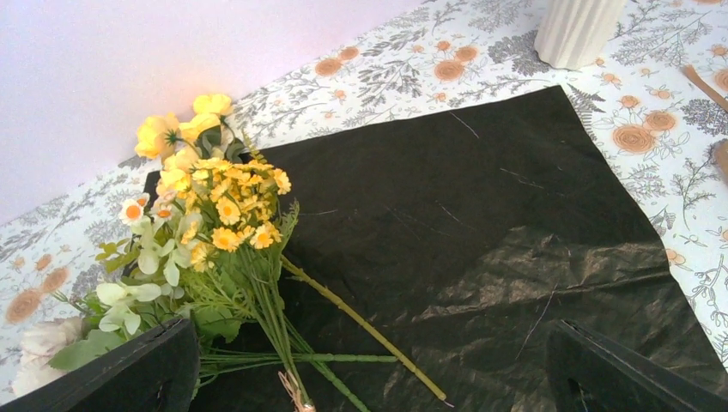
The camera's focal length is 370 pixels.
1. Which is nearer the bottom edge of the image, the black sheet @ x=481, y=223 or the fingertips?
The fingertips are nearer the bottom of the image than the black sheet @ x=481, y=223.
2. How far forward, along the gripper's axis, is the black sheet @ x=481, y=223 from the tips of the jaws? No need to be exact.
Roughly 27 cm ahead of the tips.
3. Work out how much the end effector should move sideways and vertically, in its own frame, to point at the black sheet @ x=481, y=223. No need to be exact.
The gripper should go 11 cm right and 11 cm down.
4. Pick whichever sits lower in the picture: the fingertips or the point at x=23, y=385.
The point at x=23, y=385 is lower in the picture.
